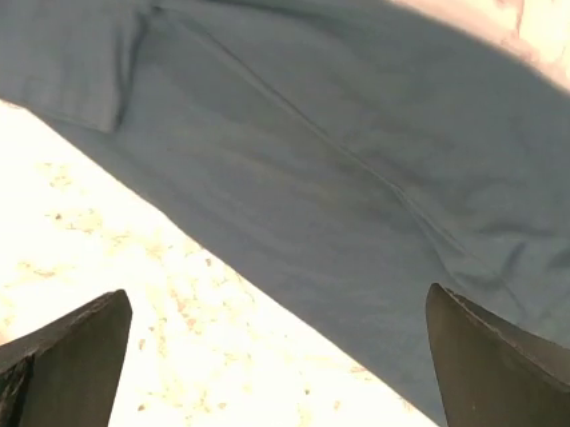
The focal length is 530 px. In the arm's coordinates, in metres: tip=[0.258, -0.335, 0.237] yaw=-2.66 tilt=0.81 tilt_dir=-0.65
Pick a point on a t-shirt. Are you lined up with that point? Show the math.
T-shirt: pixel (361, 155)
Where the gripper would land if lowered straight down: (415, 210)
Error right in the image ≈ -0.037 m
Error up in the image ≈ 0.036 m
Image right, in the arm's axes = (cos(yaw), sin(yaw)) = (cos(-2.66), sin(-2.66)) = (-0.886, -0.463)
Image up, in the arm's axes = (-sin(yaw), cos(yaw)) = (0.463, -0.886)
Move = error right × image right + error up × image up = -0.037 × (-0.886, -0.463) + 0.036 × (0.463, -0.886) = (0.049, -0.015) m
Target = tip + move = (0.258, -0.335) + (0.049, -0.015) = (0.307, -0.350) m
Distance to move = √(0.049² + (-0.015)²) = 0.051 m
Lined up (within 0.02 m)? 0.051 ≥ 0.02, so no
